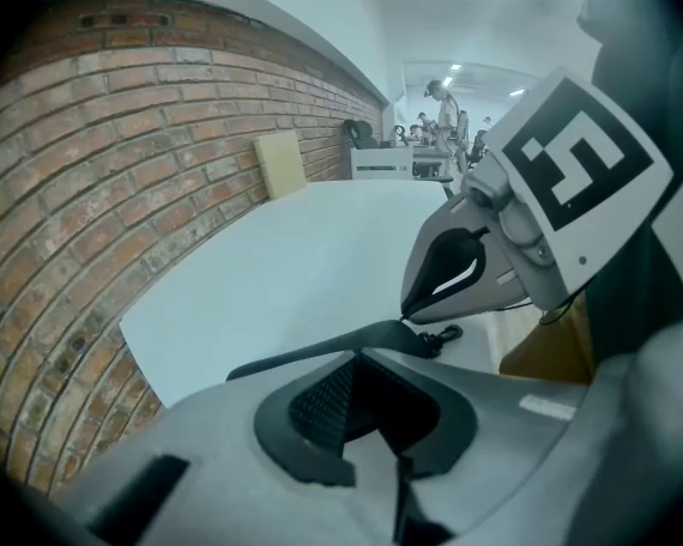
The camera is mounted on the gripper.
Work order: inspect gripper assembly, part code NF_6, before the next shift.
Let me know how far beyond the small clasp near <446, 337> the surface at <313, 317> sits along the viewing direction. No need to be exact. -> approximately 0.05 m
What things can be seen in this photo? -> A table by a wall, two grippers, a dark strap-like item with a clip, a pale yellow block, and people in the background.
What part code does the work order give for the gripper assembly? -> The work order gives the part code NF_6.
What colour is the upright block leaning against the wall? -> Pale yellow
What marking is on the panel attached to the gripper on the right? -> It has a black square marker with a blocky white pattern inside it.
